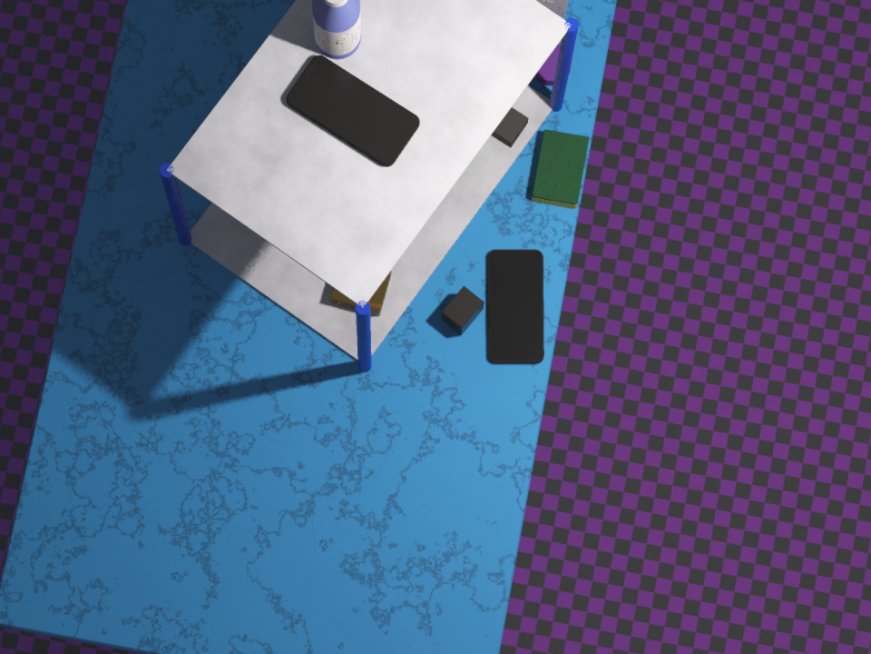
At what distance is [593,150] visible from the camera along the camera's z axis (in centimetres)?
447.4

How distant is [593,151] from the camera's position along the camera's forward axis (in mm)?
4474

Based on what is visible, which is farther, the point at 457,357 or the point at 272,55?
the point at 457,357

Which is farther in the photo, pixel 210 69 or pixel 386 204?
pixel 210 69

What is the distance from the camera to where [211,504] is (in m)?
3.609

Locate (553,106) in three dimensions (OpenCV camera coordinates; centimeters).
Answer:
(15.0, -27.9, 370.6)

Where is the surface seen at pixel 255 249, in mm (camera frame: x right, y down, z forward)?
(-226, -97, 3674)

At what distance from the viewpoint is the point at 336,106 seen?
11.079ft

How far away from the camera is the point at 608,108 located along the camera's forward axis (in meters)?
4.489

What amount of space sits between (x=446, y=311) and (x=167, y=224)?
374mm

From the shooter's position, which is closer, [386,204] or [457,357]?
[386,204]

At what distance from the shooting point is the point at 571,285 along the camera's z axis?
14.525 ft

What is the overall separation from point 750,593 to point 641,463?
25.1 centimetres

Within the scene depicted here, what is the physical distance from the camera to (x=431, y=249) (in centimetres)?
367.8

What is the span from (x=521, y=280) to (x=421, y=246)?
133mm

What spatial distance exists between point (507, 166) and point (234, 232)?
0.355 m

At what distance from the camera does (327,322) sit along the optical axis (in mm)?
3655

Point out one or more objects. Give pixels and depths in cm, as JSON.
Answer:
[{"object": "block", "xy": [510, 127], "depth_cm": 369.0}]
